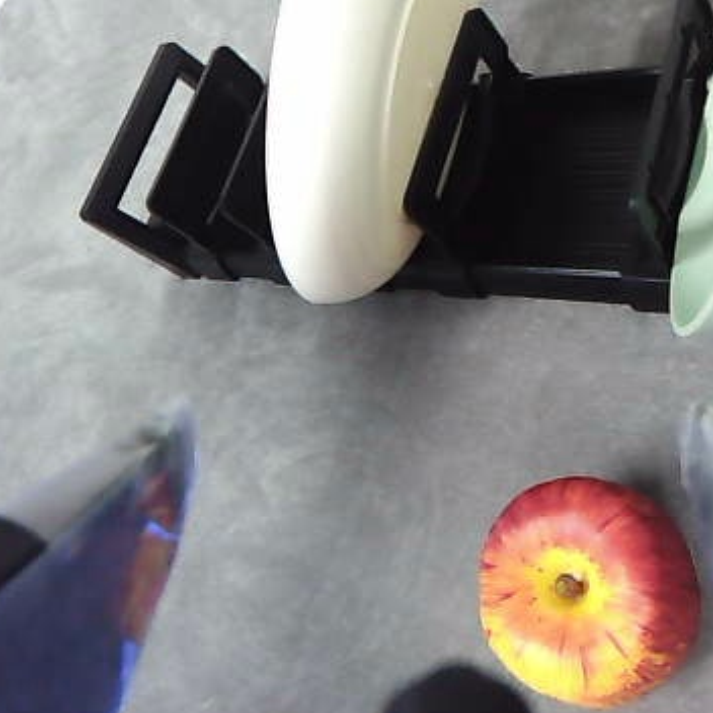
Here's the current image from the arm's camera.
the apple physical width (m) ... 0.069
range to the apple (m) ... 0.282
